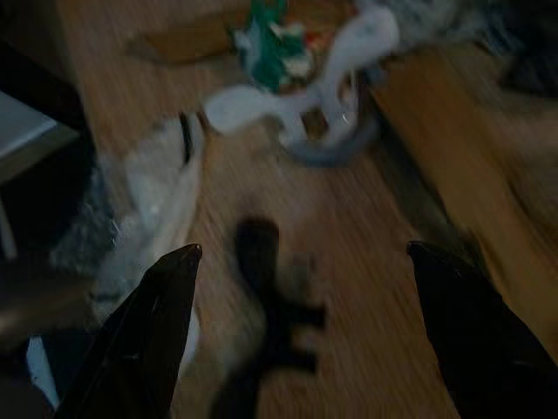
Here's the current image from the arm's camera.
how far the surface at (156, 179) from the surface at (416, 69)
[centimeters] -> ~14.7 cm
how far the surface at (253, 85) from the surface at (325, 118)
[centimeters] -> ~4.3 cm
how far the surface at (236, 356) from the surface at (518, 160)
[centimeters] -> ~17.1 cm
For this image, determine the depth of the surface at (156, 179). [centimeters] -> ~18.7 cm
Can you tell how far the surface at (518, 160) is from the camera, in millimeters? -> ~165 mm
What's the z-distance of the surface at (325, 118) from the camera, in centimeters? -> ~17.3 cm
